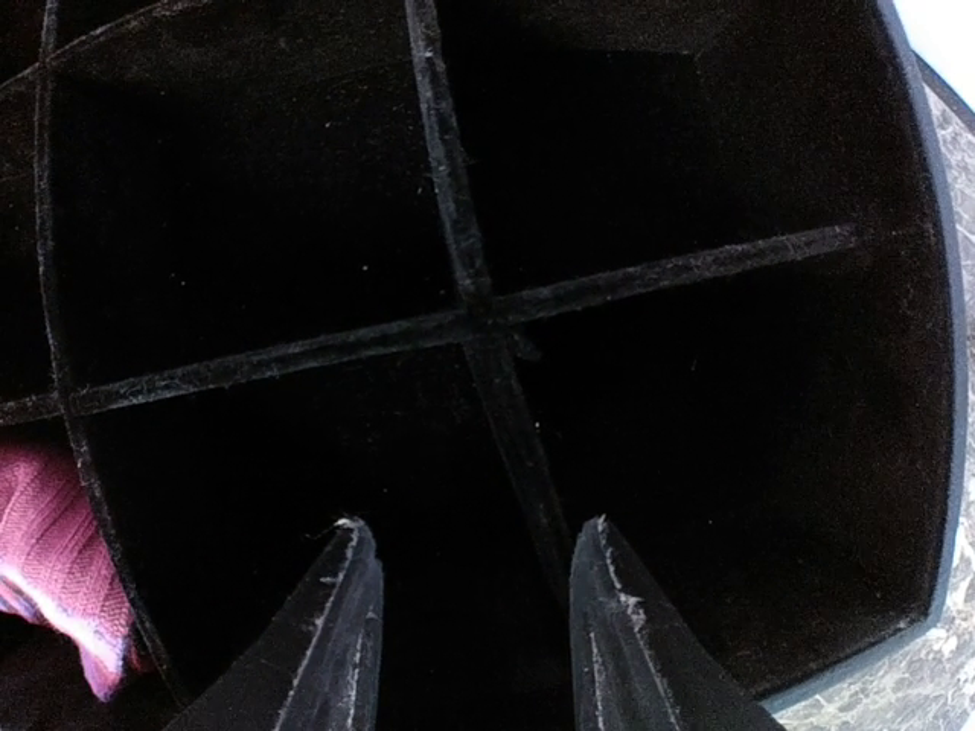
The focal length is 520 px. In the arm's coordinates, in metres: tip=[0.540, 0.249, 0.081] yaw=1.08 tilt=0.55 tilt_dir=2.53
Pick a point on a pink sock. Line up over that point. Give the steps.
Pink sock: pixel (58, 579)
Where the gripper would land: (463, 464)
Offset right in the image ~ -0.099 m
Offset up in the image ~ -0.021 m
Image right, in the arm's axes = (cos(yaw), sin(yaw)) = (cos(1.08), sin(1.08)) = (0.471, 0.882)
Image up, in the arm's axes = (-sin(yaw), cos(yaw)) = (-0.882, 0.471)
Move = offset right * image right + offset up * image up = -0.099 * (0.471, 0.882) + (-0.021) * (-0.882, 0.471) = (-0.028, -0.097) m
New position = tip + move = (0.540, 0.249) + (-0.028, -0.097) = (0.512, 0.152) m
Length of the move = sqrt((-0.028)**2 + (-0.097)**2) = 0.101 m
Lined up already (within 0.02 m)? 0.101 >= 0.02, so no
